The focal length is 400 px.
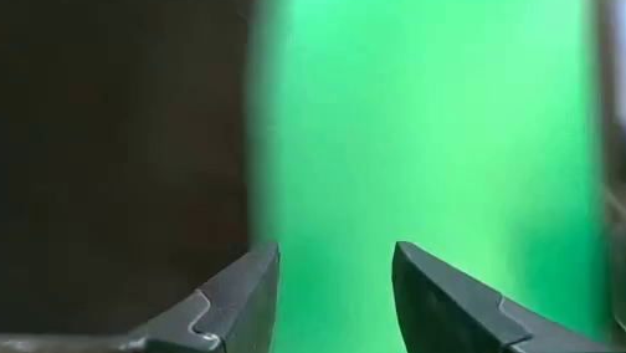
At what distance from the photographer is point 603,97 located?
19.1 centimetres

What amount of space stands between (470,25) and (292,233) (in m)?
0.12

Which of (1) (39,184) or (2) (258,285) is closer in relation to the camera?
(2) (258,285)

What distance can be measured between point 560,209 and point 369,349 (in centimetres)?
10.4

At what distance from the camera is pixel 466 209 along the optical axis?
0.16 m

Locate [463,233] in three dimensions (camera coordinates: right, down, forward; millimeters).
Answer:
(59, 22, 160)

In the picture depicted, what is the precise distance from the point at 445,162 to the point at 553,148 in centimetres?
5.6

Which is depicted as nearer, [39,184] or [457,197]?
[39,184]

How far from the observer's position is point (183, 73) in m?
0.14

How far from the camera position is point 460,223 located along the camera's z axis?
160mm

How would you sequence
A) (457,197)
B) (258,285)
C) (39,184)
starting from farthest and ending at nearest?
(457,197) → (39,184) → (258,285)

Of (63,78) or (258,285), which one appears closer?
(258,285)

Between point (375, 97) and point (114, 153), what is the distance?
9.5 cm

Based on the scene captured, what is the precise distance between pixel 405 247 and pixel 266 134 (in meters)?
0.07

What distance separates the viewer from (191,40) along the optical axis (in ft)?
0.45

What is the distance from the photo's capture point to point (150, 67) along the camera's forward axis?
5.20 inches

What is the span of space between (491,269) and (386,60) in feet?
0.30

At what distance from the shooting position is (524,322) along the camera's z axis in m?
0.06

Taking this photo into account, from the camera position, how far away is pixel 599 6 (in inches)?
7.89

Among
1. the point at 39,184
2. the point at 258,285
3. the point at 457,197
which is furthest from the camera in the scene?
the point at 457,197

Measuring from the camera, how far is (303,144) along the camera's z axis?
0.474 ft

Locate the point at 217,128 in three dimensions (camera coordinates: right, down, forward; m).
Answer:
(-0.033, -0.016, 0.137)

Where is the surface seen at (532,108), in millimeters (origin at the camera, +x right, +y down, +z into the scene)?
(94, -29, 179)
